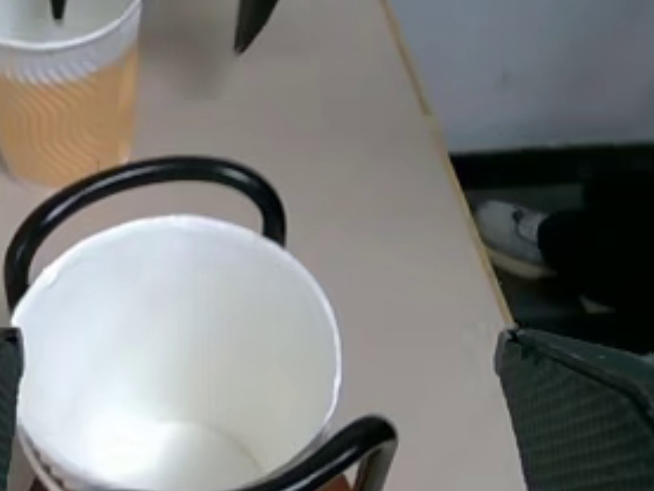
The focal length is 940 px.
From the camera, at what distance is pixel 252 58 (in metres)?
0.403

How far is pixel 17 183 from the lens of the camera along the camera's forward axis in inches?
13.70

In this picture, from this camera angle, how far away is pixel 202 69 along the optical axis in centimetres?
39.5

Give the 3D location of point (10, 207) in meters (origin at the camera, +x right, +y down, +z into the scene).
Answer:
(-0.119, -0.015, 0.340)

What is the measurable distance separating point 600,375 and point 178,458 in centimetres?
20.1

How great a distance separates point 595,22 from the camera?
106.8 cm

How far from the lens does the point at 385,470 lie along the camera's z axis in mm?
211

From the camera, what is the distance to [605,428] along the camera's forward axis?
0.086 m

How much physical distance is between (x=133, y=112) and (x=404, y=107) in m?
0.111

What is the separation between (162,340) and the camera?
0.252 metres

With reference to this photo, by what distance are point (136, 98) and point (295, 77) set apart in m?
0.067

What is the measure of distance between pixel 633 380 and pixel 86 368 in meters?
0.181

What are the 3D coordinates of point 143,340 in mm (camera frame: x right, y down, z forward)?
(-50, 26, 249)

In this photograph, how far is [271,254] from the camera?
0.723ft

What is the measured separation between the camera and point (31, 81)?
1.006 ft

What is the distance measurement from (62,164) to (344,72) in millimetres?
129

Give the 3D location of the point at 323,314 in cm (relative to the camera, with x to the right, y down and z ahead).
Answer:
(-0.1, 1.6, 21.1)
